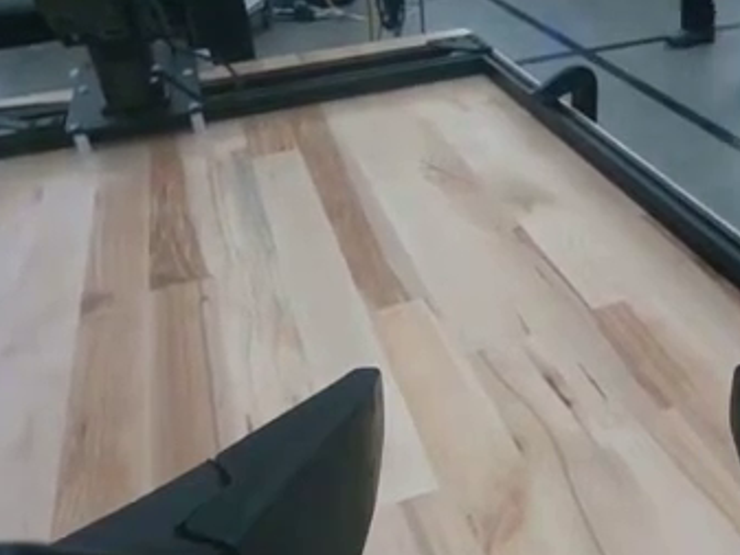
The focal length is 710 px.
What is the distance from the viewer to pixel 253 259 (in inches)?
21.09

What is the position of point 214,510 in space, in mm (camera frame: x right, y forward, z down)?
(-14, 67, 21)

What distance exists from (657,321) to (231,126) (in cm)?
49.1

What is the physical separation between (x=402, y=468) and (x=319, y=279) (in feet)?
0.593

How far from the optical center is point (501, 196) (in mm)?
566

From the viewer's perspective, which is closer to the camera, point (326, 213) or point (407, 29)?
point (326, 213)

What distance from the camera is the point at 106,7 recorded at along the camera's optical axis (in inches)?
25.71

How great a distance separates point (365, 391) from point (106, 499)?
31.5 centimetres

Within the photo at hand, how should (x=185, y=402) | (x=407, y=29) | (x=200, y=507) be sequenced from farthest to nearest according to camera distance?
1. (x=407, y=29)
2. (x=185, y=402)
3. (x=200, y=507)

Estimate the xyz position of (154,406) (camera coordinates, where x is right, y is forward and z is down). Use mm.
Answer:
(-117, 421, 72)

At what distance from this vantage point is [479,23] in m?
3.750

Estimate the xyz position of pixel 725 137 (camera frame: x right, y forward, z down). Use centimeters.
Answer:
(129.3, 241.8, -51.4)

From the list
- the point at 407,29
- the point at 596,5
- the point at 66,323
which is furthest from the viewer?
the point at 596,5

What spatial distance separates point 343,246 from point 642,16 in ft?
12.116

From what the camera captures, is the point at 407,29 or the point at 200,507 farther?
the point at 407,29

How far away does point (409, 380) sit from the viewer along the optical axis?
408 mm

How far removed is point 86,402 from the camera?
0.433m

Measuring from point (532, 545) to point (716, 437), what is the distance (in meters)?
0.113

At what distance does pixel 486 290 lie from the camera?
467 mm

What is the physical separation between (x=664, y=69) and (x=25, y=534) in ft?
10.474

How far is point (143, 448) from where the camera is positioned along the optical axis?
1.302 ft

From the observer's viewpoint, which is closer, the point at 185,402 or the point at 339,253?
the point at 185,402

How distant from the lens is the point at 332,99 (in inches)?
30.60
